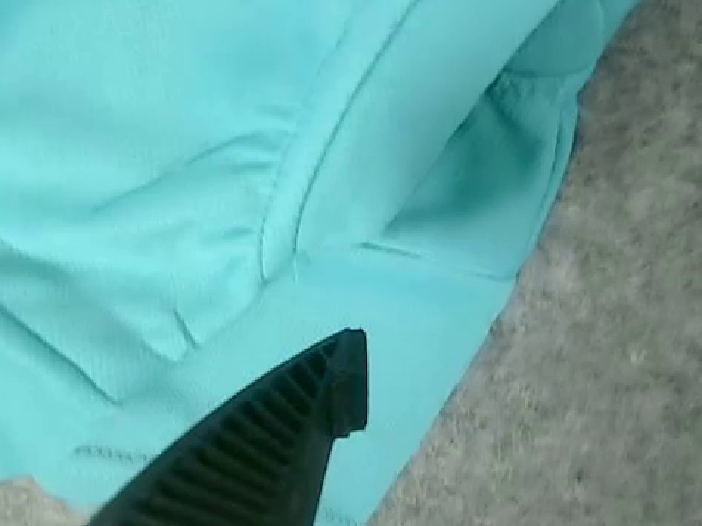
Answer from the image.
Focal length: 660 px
(1) I'd like to know which is nearer the camera: pixel (393,139) or pixel (140,326).
Solution: pixel (393,139)
(2) Depth to pixel (468,364), please. Give it in inches.
Solution: approximately 7.0 inches
(3) Pixel (232,202) is how far from the camera? Give it in inches.
Solution: approximately 6.5 inches
(4) Looking at this photo, what's the depth of pixel (494,195)? Give it in inches.
Solution: approximately 6.2 inches
(5) What's the z-distance of pixel (61,181) from the camera? Give it in inches.
Solution: approximately 6.7 inches
(6) How far apart, point to point, are pixel (221,170) and pixel (140,326)? Give it in inches.
Solution: approximately 1.9 inches
(7) From the camera, how far is pixel (221,170)? Give it in inches.
Solution: approximately 6.5 inches
